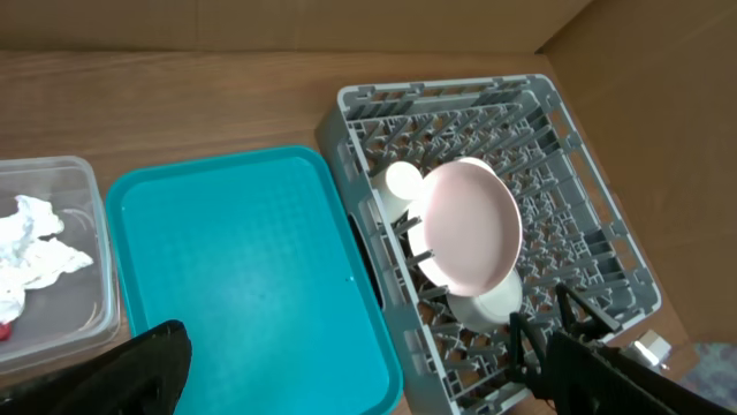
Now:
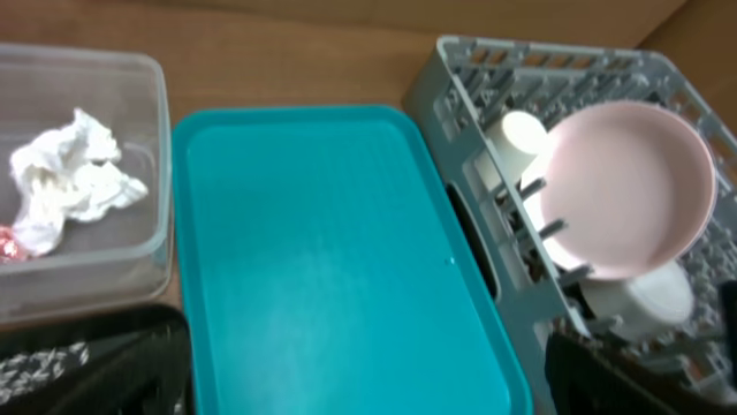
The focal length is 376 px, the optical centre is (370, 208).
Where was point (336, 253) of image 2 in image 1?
[256, 283]
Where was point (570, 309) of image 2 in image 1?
[424, 324]
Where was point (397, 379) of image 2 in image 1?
[305, 377]
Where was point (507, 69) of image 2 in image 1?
[407, 102]
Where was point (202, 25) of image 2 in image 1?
[121, 72]
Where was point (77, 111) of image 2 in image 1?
[20, 200]
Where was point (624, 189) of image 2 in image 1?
[476, 228]
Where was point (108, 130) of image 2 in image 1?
[48, 203]
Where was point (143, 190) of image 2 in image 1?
[88, 261]
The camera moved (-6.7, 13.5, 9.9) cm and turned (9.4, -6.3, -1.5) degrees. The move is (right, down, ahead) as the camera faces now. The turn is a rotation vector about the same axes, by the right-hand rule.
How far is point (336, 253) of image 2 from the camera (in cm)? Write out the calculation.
In image 1: (256, 283)
Lens distortion: small
Corrected for the turn = (256, 283) rotated by (-9.4, 6.3, 1.5) degrees = (293, 344)
Parallax in y = 344 − 253 = 91 px
Pixels from centre = 344 − 208 = 136 px
Depth = (focal length × move down − pixels from centre × move ahead) / parallax = (376 × 13.5 − 136 × 9.9) / 91 = (5076 − 1346.4) / 91 = 3729.6 / 91 = 41.0 cm
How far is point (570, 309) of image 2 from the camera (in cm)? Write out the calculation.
In image 1: (424, 324)
Lens distortion: small
Corrected for the turn = (424, 324) rotated by (-9.4, 6.3, 1.5) degrees = (468, 402)
Parallax in x = 468 − 570 = -102 px
Pixels from centre = 468 − 370 = 98 px
Depth = (focal length × move right − pixels from centre × move ahead) / parallax = (376 × (-6.7) − 98 × 9.9) / (-102) = (-2519.2 − 970.2) / (-102) = -3489.4 / (-102) = 34.2 cm
